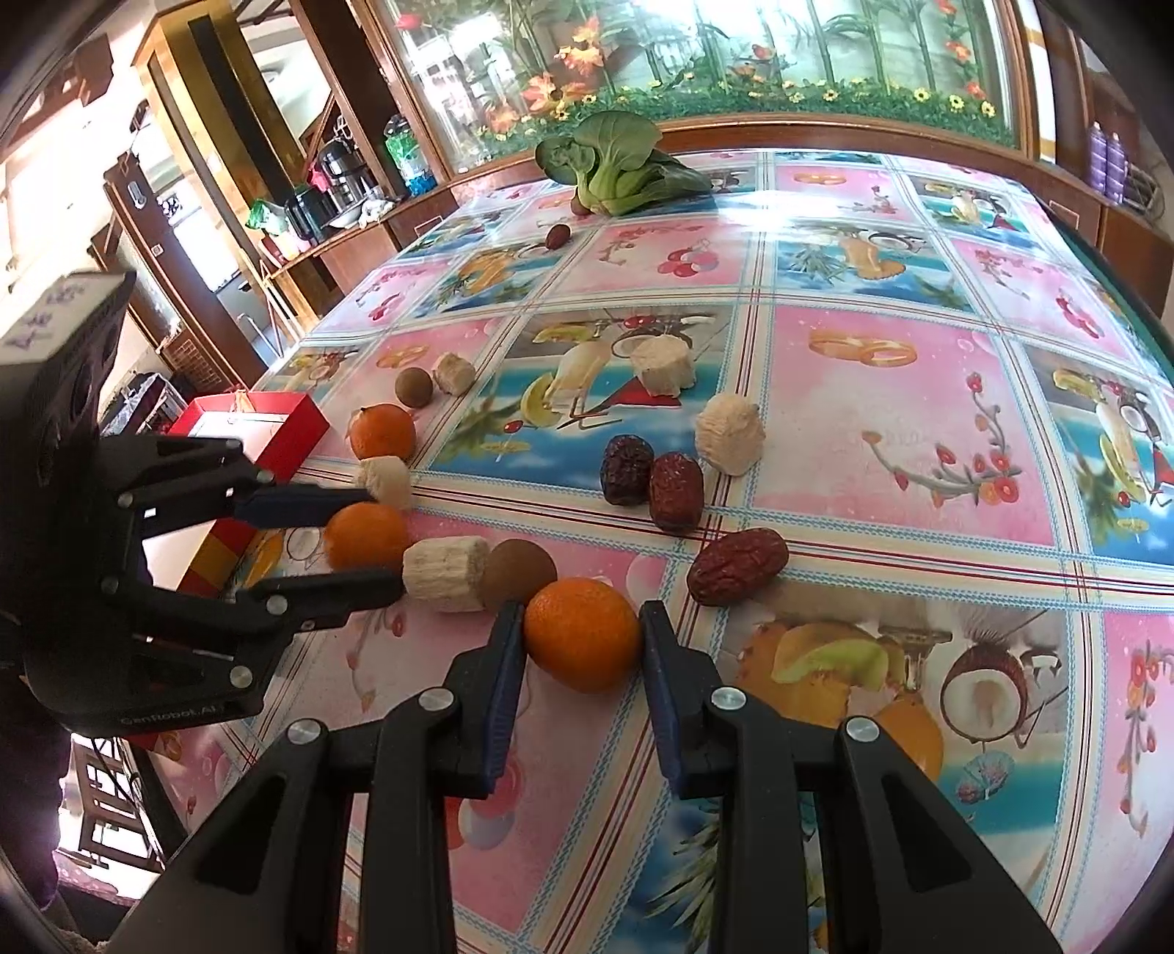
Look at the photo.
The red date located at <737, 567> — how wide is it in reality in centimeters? 1.9 centimeters
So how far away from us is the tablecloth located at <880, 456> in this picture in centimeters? 13.8 centimeters
